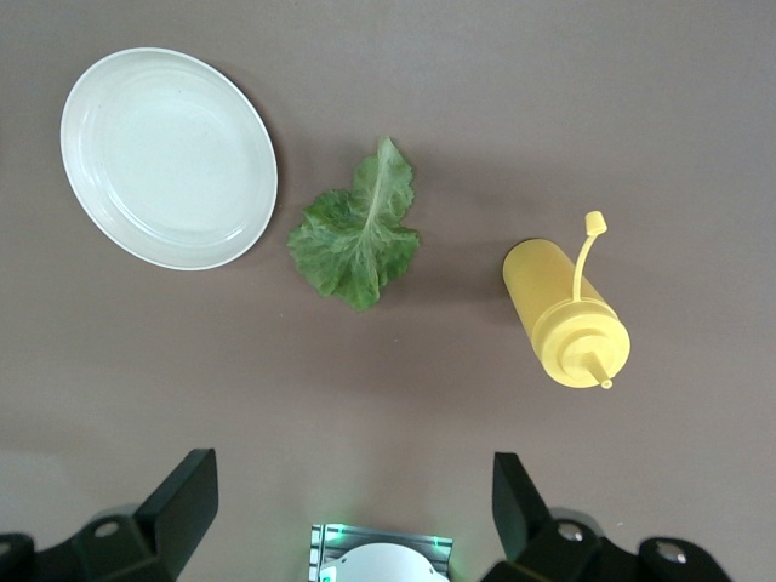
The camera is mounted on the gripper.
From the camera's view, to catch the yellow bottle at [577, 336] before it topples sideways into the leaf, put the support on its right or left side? Left
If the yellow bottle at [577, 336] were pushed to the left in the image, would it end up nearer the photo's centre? Yes
